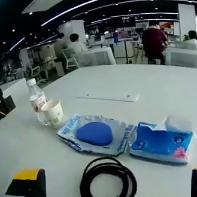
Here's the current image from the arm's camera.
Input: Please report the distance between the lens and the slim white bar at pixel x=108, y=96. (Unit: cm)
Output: 57.6 centimetres.
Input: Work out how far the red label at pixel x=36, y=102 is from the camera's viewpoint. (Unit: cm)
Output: 42.4 centimetres.
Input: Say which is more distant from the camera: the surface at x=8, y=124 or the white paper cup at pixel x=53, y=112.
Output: The surface at x=8, y=124.
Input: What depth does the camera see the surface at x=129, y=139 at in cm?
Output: 31.5 centimetres.
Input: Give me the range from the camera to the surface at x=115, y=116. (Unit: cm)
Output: 42.9 centimetres.
